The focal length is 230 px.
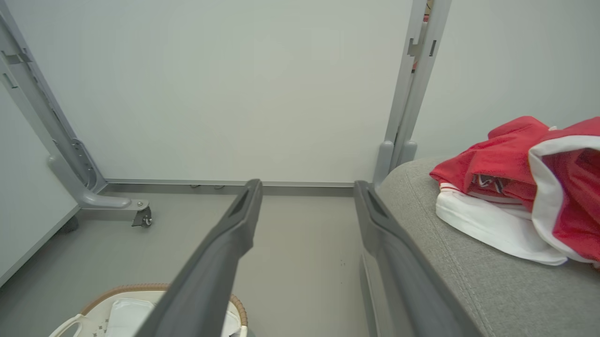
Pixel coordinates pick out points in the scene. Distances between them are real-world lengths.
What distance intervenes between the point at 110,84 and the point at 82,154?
29.0 cm

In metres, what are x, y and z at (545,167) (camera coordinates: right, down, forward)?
(0.228, 0.000, 0.202)

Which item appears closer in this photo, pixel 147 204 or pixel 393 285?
pixel 393 285

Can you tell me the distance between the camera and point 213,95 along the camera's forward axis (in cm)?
61.6

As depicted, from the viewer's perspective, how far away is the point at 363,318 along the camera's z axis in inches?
19.66

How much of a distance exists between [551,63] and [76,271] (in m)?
1.346

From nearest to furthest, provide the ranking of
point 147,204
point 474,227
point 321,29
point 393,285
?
point 393,285 → point 474,227 → point 321,29 → point 147,204

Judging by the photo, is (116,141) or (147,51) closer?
(147,51)

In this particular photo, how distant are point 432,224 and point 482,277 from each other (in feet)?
0.267

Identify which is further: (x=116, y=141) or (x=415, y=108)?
(x=116, y=141)

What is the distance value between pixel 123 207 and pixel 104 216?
0.140 meters

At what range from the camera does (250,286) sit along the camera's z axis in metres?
0.564

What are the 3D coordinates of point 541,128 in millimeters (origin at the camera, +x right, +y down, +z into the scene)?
(273, -45, 246)

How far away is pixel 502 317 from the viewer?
0.197m

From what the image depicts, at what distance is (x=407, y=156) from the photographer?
2.253ft

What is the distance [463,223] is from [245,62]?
1.808 ft

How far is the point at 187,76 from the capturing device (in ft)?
1.940

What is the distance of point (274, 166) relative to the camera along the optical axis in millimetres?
741

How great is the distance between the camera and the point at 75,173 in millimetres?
705

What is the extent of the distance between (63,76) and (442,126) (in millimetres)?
1053

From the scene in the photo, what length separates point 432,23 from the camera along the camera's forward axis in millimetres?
510

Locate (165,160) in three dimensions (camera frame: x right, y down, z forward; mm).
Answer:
(-433, -22, 744)

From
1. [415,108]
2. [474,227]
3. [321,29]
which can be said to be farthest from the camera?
[415,108]
